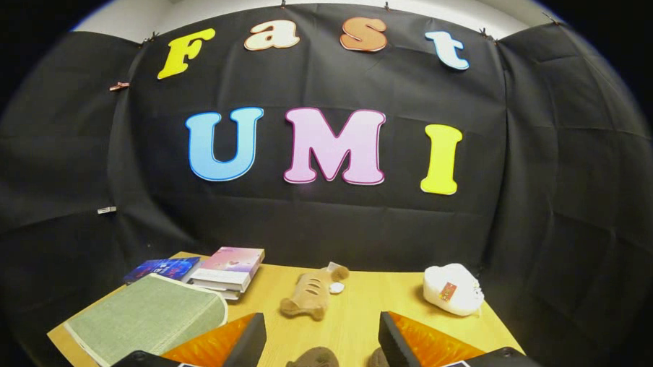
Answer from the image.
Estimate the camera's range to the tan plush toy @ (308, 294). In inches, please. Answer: 20.2 inches
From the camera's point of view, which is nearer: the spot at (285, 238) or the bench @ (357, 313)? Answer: the bench @ (357, 313)
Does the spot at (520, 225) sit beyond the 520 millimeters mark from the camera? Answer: yes
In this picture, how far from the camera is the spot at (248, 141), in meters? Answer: 0.843 meters
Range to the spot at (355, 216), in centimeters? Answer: 85.5 centimeters
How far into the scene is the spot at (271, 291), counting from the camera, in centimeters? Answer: 61.1 centimeters
